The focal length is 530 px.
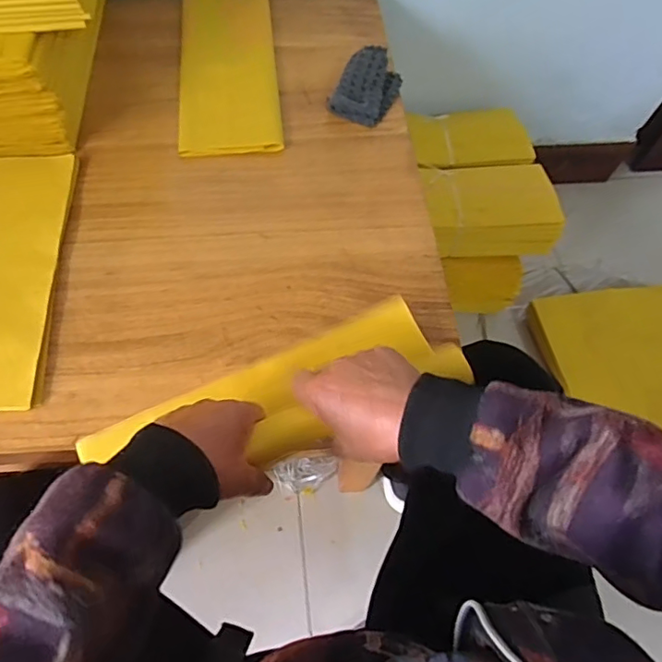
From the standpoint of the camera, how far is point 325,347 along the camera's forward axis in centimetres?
48.3

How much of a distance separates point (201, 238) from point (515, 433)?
37.0cm

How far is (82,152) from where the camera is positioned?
0.584 metres

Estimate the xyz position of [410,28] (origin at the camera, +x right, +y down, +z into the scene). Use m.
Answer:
(0.138, -0.531, 0.915)

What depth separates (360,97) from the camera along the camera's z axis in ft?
2.074

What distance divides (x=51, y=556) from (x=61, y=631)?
0.034 m

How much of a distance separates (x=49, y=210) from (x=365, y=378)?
398 millimetres

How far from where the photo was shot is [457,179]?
849mm

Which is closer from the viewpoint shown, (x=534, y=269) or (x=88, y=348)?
(x=88, y=348)

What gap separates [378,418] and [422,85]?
2.628ft

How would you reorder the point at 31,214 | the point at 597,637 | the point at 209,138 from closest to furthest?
the point at 597,637 → the point at 31,214 → the point at 209,138

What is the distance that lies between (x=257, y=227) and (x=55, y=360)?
0.784 feet

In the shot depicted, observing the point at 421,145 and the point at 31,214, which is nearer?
the point at 31,214

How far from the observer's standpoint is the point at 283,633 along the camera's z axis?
805mm

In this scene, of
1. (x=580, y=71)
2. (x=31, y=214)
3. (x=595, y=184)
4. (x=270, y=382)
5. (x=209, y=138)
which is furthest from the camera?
(x=595, y=184)

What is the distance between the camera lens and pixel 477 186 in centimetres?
85.3

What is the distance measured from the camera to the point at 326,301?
1.732ft

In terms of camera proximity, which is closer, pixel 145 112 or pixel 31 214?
pixel 31 214

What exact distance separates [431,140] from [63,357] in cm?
71.1

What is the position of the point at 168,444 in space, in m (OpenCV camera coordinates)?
(-0.105, 0.073, 0.340)

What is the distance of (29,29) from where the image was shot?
50.9cm

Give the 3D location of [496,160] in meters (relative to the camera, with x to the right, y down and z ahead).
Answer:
(0.281, -0.294, 0.919)

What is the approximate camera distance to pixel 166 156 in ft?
1.939
